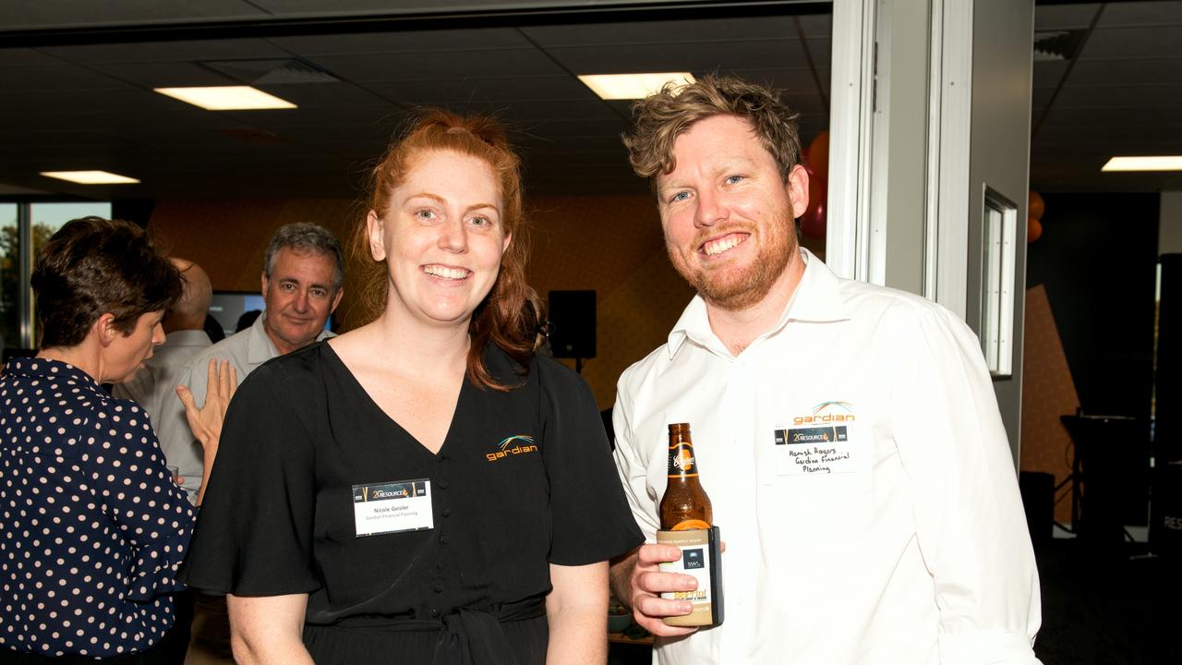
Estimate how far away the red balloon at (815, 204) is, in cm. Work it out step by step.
Edge pixels: (810, 168), (807, 236)
Real span ≈ 33.5 cm
Span in the image = √((810 - 807)² + (236 - 168)²) = 68 px
Focal length ≈ 980 px
Distance = focal length · real span / span in the image = 980 · 33.5 / 68 = 482.8 cm
